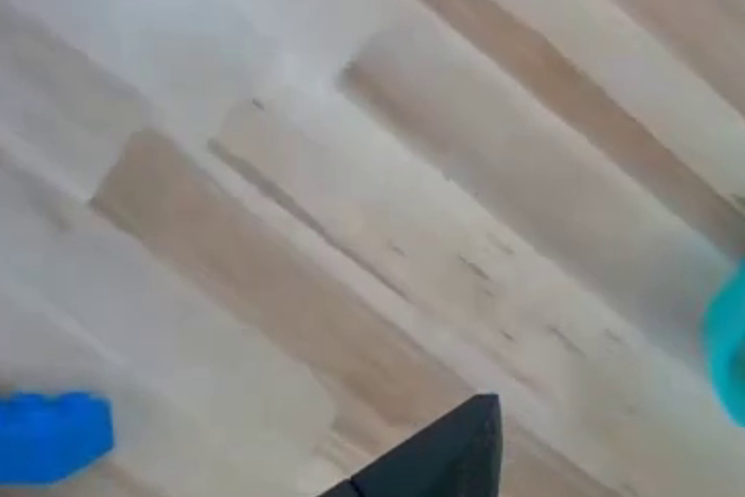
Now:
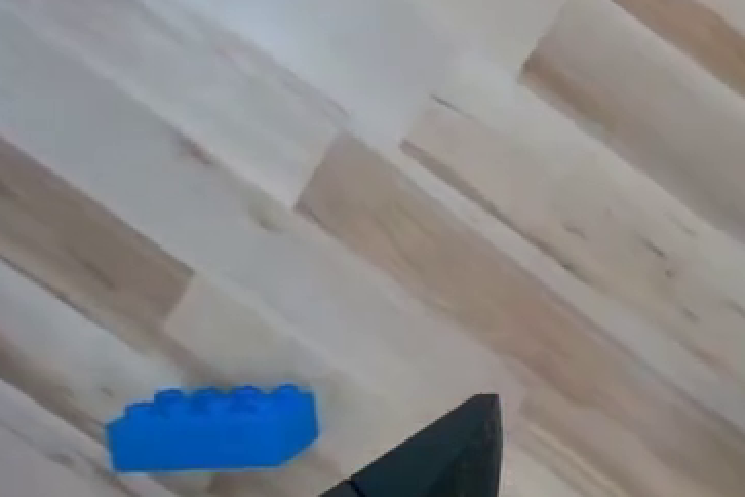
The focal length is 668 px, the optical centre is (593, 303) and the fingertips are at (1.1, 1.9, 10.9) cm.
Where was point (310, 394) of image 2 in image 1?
[104, 402]
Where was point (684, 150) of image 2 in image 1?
[504, 169]
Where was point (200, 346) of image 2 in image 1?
out of view
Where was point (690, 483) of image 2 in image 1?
out of view
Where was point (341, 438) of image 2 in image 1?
[140, 450]
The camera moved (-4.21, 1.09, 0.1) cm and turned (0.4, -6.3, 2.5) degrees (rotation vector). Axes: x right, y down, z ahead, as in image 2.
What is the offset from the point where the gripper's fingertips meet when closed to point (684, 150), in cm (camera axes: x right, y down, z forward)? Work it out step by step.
Match in image 1: (504, 169)
Lens distortion: small
With the camera's turn undone = (504, 169) rotated by (-0.4, 6.3, -2.5) degrees = (572, 177)
Shift in x = 572 - 684 = -112 px
Pixels from centre = 572 - 593 = -21 px
Depth = (focal length * move right - pixels from centre * move ahead) / shift = (668 * (-4.21) - (-21) * 0.1) / (-112) = (-2812.28 - (-2.1)) / (-112) = -2810.18 / (-112) = 25.1 cm
Right of the camera = (x - centre x) * depth / focal length = (684 - 593) * 25.1 / 668 = 3.4 cm
Down from the camera = (y - centre y) * depth / focal length = (150 - 303) * 25.1 / 668 = -5.7 cm
Offset = (right, down, depth) - fingertips = (3.4, -5.7, 25.1) - (1.1, 1.9, 10.9) = (2.3, -7.6, 14.2) cm
Would closing now pinch that exact spot? no
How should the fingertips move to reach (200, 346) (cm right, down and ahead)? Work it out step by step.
Match in image 1: out of view, so can't triangulate
Depth ~ 27.2 cm
Right of the camera ~ -16.2 cm
Down from the camera ~ 1.7 cm
Offset = (right, down, depth) - fingertips = (-16.2, 1.7, 27.2) - (1.1, 1.9, 10.9) = (-17.3, -0.2, 16.3) cm
Would closing now pinch that exact spot? no
